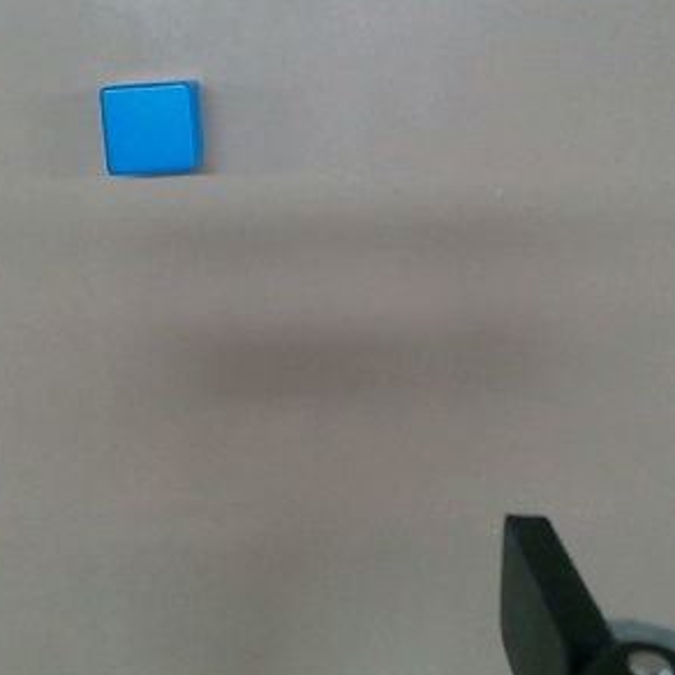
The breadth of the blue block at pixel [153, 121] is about 2.1 inches.
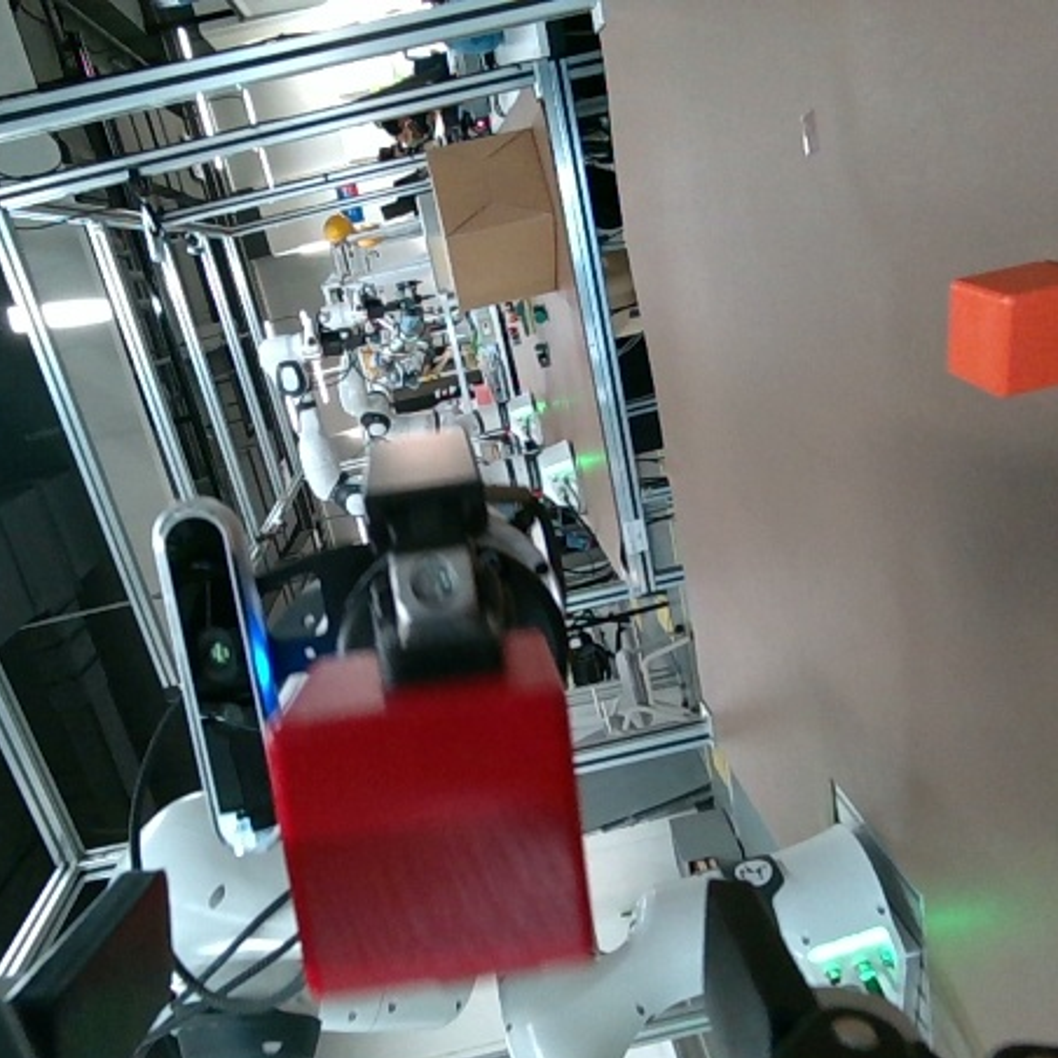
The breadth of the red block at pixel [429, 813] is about 2.1 inches.
